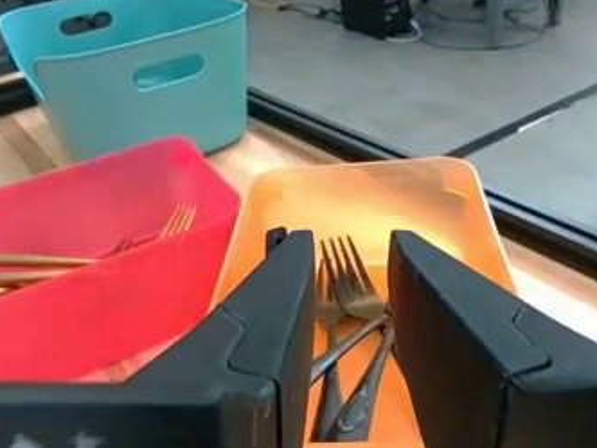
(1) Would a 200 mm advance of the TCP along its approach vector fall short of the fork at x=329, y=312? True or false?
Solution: False.
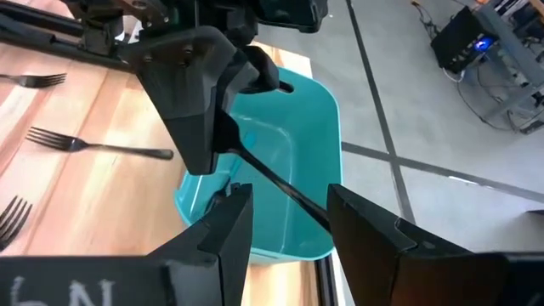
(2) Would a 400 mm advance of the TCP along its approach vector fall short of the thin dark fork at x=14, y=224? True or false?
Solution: False.
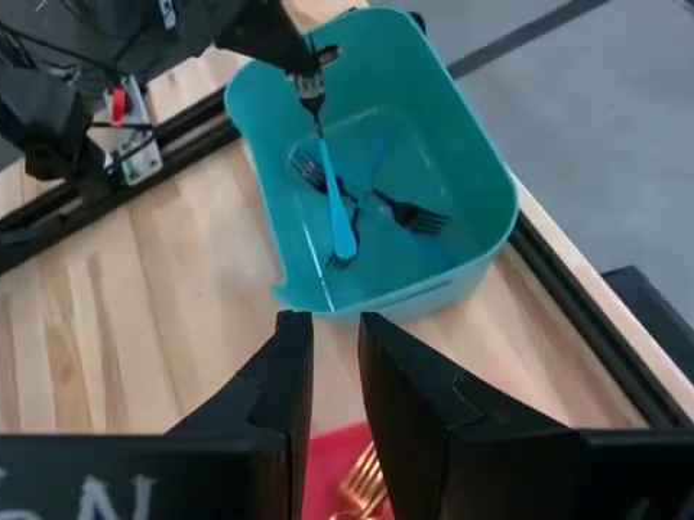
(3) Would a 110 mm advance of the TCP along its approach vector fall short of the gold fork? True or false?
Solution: True.
